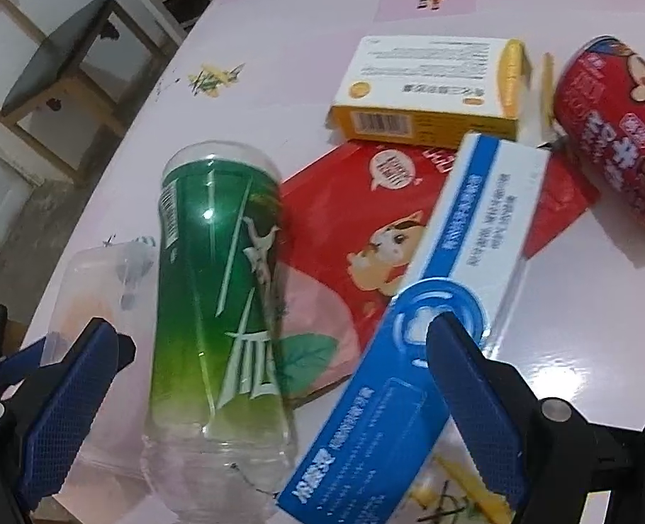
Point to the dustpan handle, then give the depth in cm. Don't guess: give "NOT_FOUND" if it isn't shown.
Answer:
NOT_FOUND
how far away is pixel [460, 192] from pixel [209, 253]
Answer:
That's roughly 12.3cm.
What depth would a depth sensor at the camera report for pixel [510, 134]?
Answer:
Approximately 22.1cm.
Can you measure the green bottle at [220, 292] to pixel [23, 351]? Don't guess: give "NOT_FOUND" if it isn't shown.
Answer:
Roughly 16.9cm in a straight line.
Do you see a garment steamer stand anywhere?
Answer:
no
